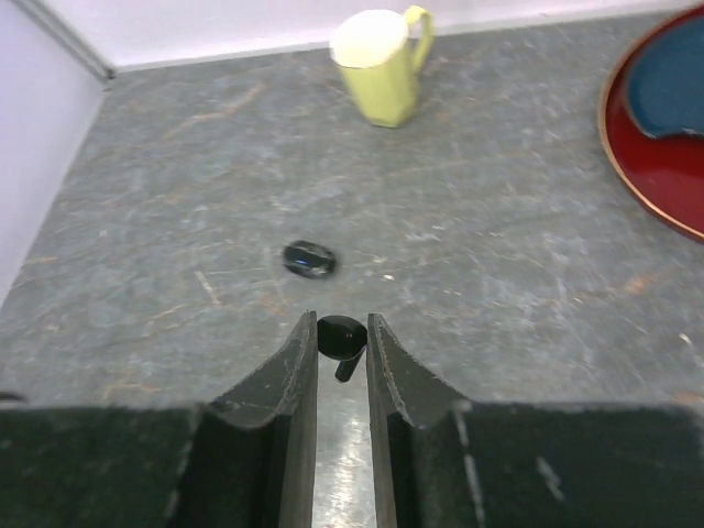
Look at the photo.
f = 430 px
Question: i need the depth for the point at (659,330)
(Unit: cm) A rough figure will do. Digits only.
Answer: 36

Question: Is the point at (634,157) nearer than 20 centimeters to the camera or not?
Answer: Nope

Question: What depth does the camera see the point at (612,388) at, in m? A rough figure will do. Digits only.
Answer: 0.36

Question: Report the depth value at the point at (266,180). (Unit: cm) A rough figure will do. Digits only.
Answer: 58

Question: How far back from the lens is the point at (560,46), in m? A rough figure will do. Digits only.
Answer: 0.51

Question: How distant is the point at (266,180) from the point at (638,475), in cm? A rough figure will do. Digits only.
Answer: 57

